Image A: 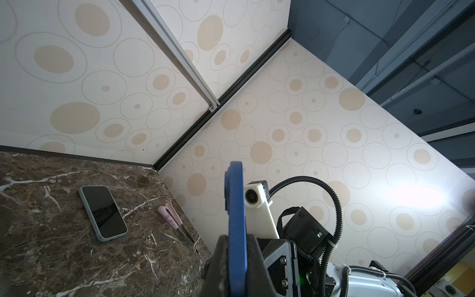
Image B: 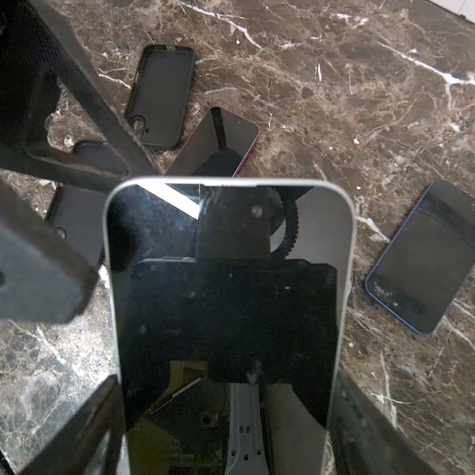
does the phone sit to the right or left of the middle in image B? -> right
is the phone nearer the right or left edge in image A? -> left
